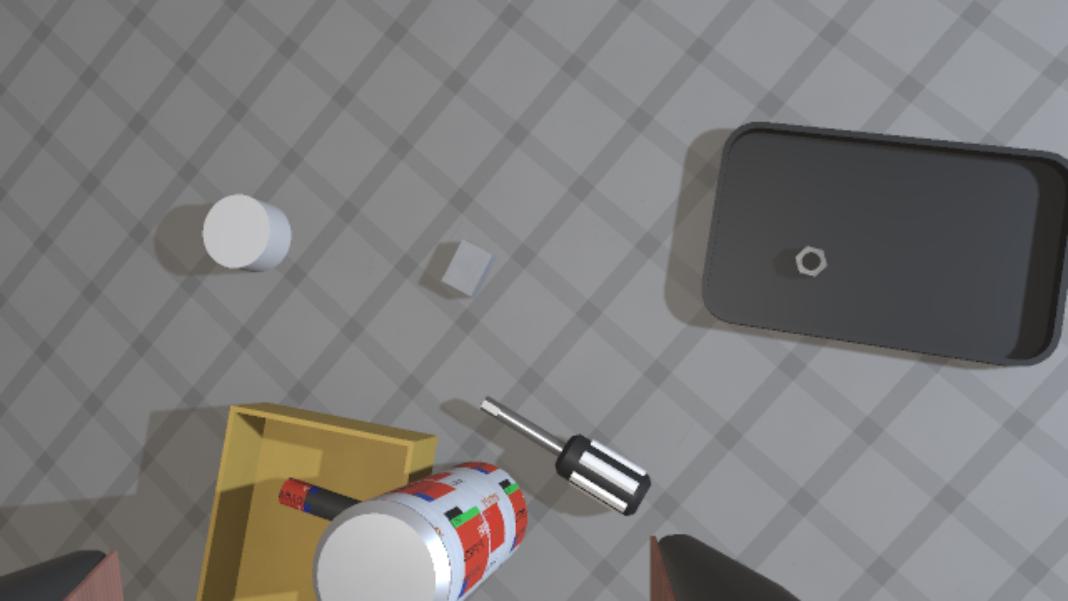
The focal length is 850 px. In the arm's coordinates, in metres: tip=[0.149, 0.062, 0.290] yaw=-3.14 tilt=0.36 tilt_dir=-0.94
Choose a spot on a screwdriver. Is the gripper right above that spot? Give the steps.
Screwdriver: pixel (583, 463)
Spot straight below the gripper: (606, 438)
Gap right in the picture ≈ -0.008 m
Gap up in the picture ≈ -0.009 m
Picture right, in the arm's axes = (cos(yaw), sin(yaw)) = (cos(-3.14), sin(-3.14)) = (-1.000, -0.002)
Picture up, in the arm's axes = (-sin(yaw), cos(yaw)) = (0.002, -1.000)
Move = gap right × picture right + gap up × picture up = -0.008 × (-1.000, -0.002) + (-0.009) × (0.002, -1.000) = (0.008, 0.009) m
Target = tip + move = (0.149, 0.062) + (0.008, 0.009) = (0.157, 0.071) m
Distance to move = √(0.008² + 0.009²) = 0.012 m
Lined up (within 0.02 m)? 0.012 < 0.02, so yes
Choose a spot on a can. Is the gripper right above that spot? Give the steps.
Can: pixel (423, 538)
Spot straight below the gripper: (606, 438)
Gap right in the picture ≈ -0.049 m
Gap up in the picture ≈ -0.023 m
Picture right, in the arm's axes = (cos(yaw), sin(yaw)) = (cos(-3.14), sin(-3.14)) = (-1.000, -0.002)
Picture up, in the arm's axes = (-sin(yaw), cos(yaw)) = (0.002, -1.000)
Move = gap right × picture right + gap up × picture up = -0.049 × (-1.000, -0.002) + (-0.023) × (0.002, -1.000) = (0.049, 0.023) m
Target = tip + move = (0.149, 0.062) + (0.049, 0.023) = (0.198, 0.085) m
Distance to move = √(0.049² + 0.023²) = 0.054 m
Lined up (within 0.02 m)? 0.054 ≥ 0.02, so no
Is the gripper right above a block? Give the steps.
Block: pixel (469, 269)
Spot straight below the gripper: (606, 438)
Gap right in the picture ≈ -0.067 m
Gap up in the picture ≈ 0.087 m
Picture right, in the arm's axes = (cos(yaw), sin(yaw)) = (cos(-3.14), sin(-3.14)) = (-1.000, -0.002)
Picture up, in the arm's axes = (-sin(yaw), cos(yaw)) = (0.002, -1.000)
Move = gap right × picture right + gap up × picture up = -0.067 × (-1.000, -0.002) + 0.087 × (0.002, -1.000) = (0.067, -0.087) m
Target = tip + move = (0.149, 0.062) + (0.067, -0.087) = (0.216, -0.025) m
Distance to move = √(0.067² + (-0.087)²) = 0.110 m
Lined up (within 0.02 m)? 0.110 ≥ 0.02, so no
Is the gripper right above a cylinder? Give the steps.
Cylinder: pixel (246, 234)
Spot straight below the gripper: (606, 438)
Gap right in the picture ≈ -0.184 m
Gap up in the picture ≈ 0.109 m
Picture right, in the arm's axes = (cos(yaw), sin(yaw)) = (cos(-3.14), sin(-3.14)) = (-1.000, -0.002)
Picture up, in the arm's axes = (-sin(yaw), cos(yaw)) = (0.002, -1.000)
Move = gap right × picture right + gap up × picture up = -0.184 × (-1.000, -0.002) + 0.109 × (0.002, -1.000) = (0.184, -0.109) m
Target = tip + move = (0.149, 0.062) + (0.184, -0.109) = (0.333, -0.047) m
Distance to move = √(0.184² + (-0.109)²) = 0.214 m
Lined up (within 0.02 m)? 0.214 ≥ 0.02, so no
